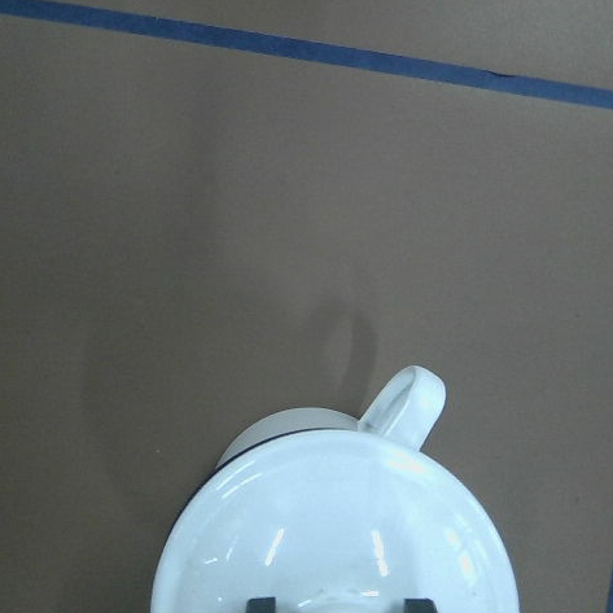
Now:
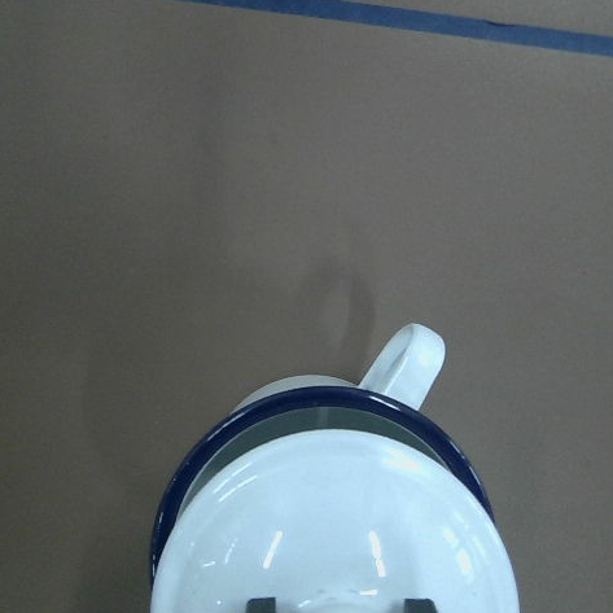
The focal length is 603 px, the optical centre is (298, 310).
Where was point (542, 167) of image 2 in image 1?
[539, 213]
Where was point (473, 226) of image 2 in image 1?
[472, 268]
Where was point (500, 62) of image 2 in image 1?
[502, 111]
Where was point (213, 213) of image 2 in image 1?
[220, 248]
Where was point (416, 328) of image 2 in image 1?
[417, 370]
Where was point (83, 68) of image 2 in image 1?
[99, 105]
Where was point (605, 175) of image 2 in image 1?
[600, 222]
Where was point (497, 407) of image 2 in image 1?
[490, 444]
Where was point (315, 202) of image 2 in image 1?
[320, 241]
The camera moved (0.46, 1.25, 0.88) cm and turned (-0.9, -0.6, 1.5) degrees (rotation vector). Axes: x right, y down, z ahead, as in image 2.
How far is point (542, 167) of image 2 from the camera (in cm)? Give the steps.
Match in image 1: (539, 213)
Lens distortion: small
Without the rotation = (539, 213) rotated by (0.9, 0.6, -1.5) degrees = (544, 196)
Parallax in y = 196 − 167 = 29 px
Pixels from centre = 196 − 310 = -114 px
Depth = (focal length × move down − pixels from centre × move ahead) / parallax = (603 × 1.25 − (-114) × 0.88) / 29 = (753.75 − (-100.32)) / 29 = 854.07 / 29 = 29.5 cm
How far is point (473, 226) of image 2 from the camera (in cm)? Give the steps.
Match in image 1: (472, 268)
Lens distortion: small
Without the rotation = (472, 268) rotated by (0.9, 0.6, -1.5) degrees = (478, 254)
Parallax in y = 254 − 226 = 28 px
Pixels from centre = 254 − 310 = -56 px
Depth = (focal length × move down − pixels from centre × move ahead) / parallax = (603 × 1.25 − (-56) × 0.88) / 28 = (753.75 − (-49.28)) / 28 = 803.03 / 28 = 28.7 cm
